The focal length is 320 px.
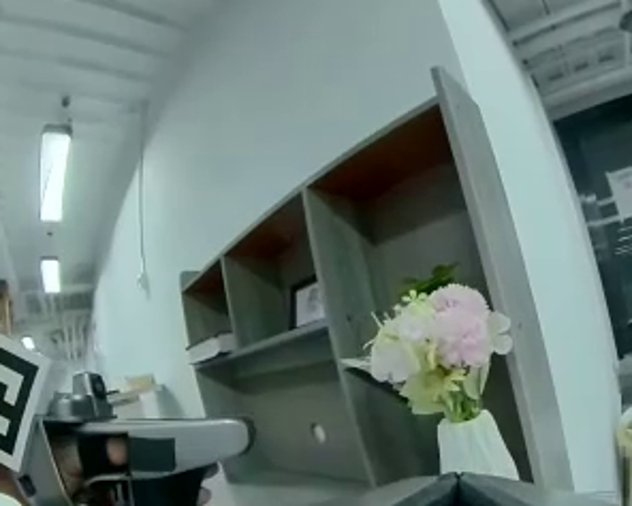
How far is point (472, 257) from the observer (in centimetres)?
43.6

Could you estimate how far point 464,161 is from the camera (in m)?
0.323

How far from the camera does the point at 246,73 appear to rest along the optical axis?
1047mm

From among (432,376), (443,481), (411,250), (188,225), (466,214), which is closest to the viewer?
(443,481)

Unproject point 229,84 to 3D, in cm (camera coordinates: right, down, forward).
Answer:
(-31.6, -56.2, 114.1)

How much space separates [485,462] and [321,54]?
0.850 metres

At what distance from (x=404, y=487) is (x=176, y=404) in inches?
71.24

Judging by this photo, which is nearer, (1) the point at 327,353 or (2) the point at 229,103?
(1) the point at 327,353

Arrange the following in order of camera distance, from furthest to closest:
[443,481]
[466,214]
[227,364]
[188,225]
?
1. [188,225]
2. [227,364]
3. [466,214]
4. [443,481]

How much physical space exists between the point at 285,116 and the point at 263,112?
11.8 centimetres

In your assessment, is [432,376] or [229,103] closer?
[432,376]

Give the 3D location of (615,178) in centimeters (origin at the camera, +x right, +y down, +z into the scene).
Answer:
(248.1, -82.9, 202.4)

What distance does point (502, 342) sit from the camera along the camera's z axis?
8.79 inches

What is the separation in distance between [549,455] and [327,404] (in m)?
0.518

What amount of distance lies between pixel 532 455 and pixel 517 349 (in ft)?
0.387

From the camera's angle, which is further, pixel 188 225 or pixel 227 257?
pixel 188 225

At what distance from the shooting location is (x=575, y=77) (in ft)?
6.661

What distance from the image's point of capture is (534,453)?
22.8 cm

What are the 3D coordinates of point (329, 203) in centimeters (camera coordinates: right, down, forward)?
(2.1, -8.0, 55.4)

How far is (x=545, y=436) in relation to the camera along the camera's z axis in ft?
0.817

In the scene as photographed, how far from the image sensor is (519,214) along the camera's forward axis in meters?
0.432

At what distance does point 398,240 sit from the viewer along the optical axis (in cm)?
55.1

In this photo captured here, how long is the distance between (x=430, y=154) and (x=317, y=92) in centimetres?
37.9
